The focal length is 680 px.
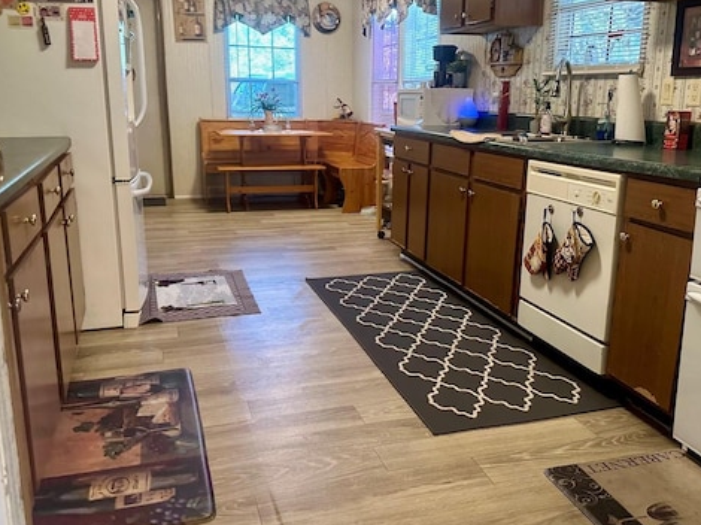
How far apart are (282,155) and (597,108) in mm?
3883

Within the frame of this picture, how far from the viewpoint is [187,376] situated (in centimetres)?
268

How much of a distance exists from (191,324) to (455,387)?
1354 mm

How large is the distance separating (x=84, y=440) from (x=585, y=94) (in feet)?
9.32

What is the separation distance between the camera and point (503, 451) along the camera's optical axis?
2.15 meters

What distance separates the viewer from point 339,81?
23.5 ft

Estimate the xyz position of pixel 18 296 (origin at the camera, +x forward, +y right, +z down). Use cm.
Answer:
(162, -77, 8)

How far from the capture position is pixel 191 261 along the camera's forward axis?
14.7ft

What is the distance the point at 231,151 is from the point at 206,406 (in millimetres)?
4566

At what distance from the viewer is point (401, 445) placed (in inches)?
85.8

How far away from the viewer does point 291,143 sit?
6699mm

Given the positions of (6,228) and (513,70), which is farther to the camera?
(513,70)

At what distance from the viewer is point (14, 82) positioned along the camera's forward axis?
9.31ft

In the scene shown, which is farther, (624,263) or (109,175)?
(109,175)

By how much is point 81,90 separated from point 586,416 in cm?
239

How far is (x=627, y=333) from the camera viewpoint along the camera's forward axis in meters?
2.31

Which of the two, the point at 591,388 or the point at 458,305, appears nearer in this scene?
the point at 591,388

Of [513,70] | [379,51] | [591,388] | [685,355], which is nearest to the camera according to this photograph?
[685,355]

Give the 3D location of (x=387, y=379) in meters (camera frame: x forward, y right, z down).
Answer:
(2.66, 0.14, 0.46)

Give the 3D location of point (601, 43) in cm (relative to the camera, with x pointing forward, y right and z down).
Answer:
(337, 127, -111)

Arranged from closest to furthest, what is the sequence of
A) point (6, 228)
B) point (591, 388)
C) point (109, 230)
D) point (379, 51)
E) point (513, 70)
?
point (6, 228)
point (591, 388)
point (109, 230)
point (513, 70)
point (379, 51)

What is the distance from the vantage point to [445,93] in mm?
4424

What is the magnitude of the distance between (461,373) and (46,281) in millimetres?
1545
